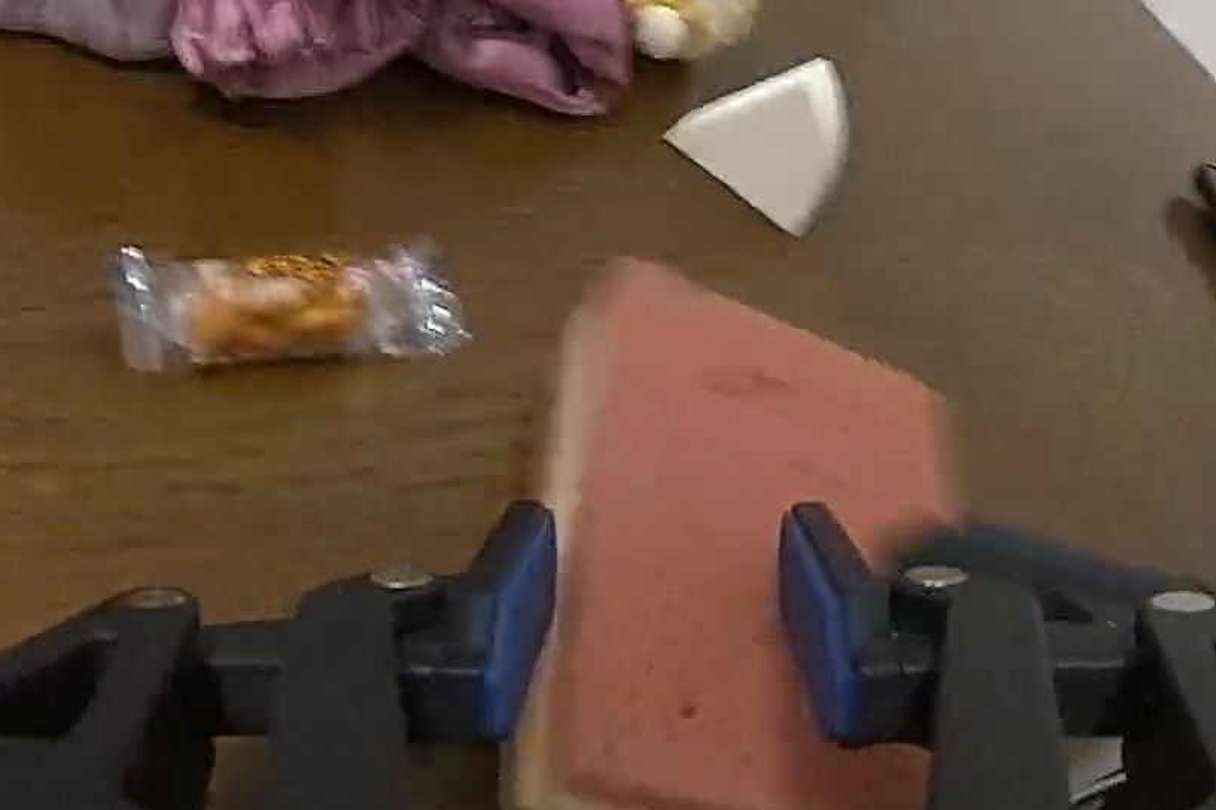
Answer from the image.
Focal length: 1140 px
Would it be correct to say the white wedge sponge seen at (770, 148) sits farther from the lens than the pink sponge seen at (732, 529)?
yes

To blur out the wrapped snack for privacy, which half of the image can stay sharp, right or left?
right

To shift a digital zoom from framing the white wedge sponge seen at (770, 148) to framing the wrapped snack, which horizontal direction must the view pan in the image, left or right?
left

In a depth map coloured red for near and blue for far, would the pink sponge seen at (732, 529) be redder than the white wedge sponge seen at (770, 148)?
yes

